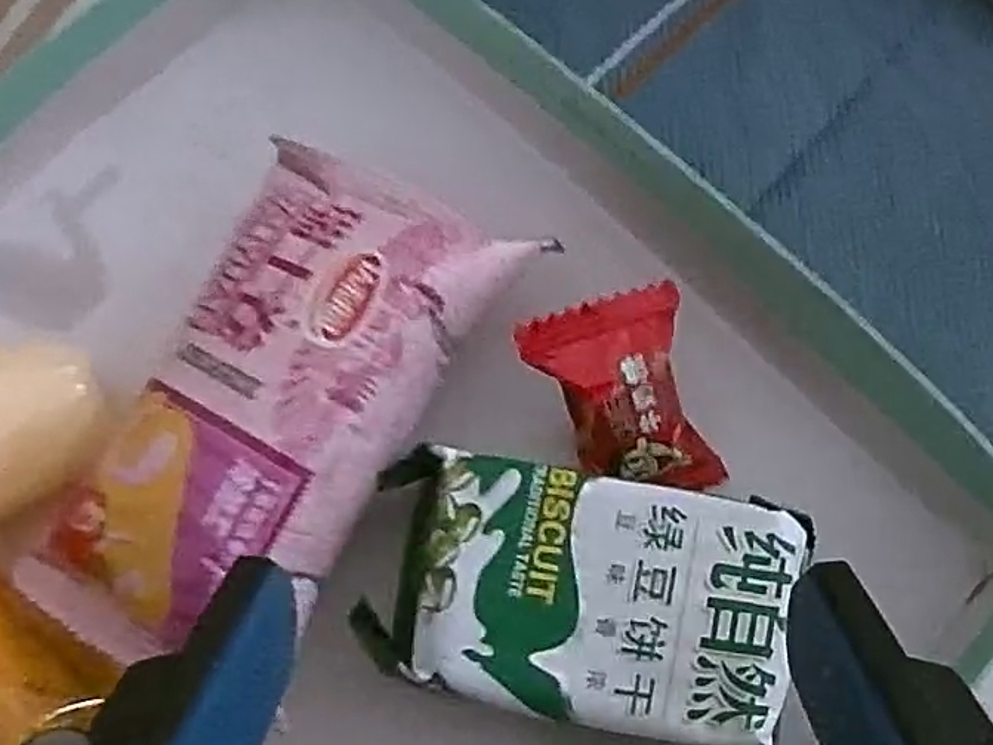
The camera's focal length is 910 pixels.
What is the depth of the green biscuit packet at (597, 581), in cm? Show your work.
Real size: about 4.0 cm
Edges: (564, 723), (622, 480)
Size in the image = sqrt((622 - 564)^2 + (723 - 480)^2) = 250 px
Depth = focal length * real size / size in the image = 910 * 4.0 / 250 = 14.6 cm
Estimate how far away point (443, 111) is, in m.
0.205
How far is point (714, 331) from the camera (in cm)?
18.0
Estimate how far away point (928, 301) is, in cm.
18.3
